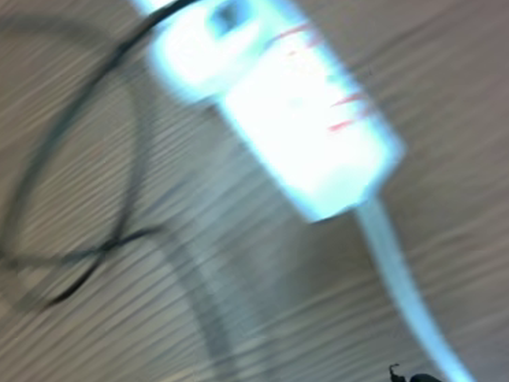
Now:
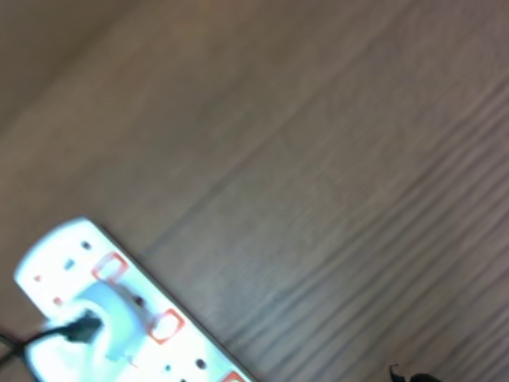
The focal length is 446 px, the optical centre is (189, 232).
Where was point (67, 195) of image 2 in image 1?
out of view
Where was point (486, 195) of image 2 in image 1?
out of view
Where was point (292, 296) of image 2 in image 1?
[410, 34]
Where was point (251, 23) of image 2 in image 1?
out of view
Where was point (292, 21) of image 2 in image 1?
out of view
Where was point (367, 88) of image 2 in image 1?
out of view
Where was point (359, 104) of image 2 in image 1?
out of view
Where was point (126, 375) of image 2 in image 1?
[237, 85]
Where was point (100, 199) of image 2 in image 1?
out of view
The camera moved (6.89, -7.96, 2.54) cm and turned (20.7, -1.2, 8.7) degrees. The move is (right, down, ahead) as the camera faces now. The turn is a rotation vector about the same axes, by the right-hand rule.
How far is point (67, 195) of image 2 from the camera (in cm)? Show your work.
In image 1: out of view, so can't triangulate
Estimated depth: about 34.3 cm
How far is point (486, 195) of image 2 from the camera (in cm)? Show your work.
In image 1: out of view, so can't triangulate
Estimated depth: about 26.6 cm
